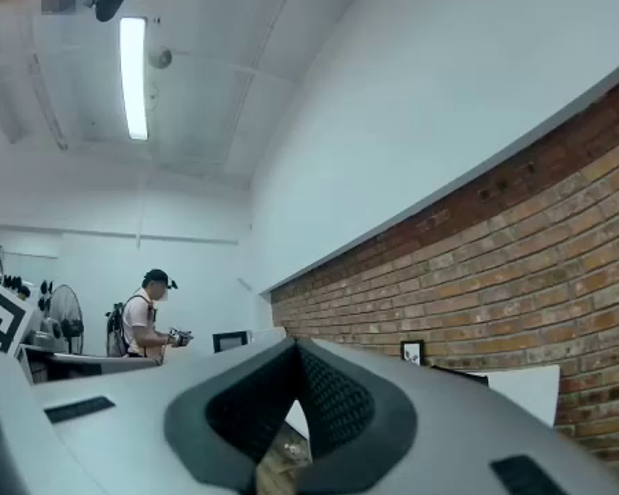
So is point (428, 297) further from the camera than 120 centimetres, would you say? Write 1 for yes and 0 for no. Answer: 0
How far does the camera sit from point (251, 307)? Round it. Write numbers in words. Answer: two hundred forty-five centimetres
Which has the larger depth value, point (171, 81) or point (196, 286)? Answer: point (196, 286)
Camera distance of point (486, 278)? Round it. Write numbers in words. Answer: sixty-one centimetres
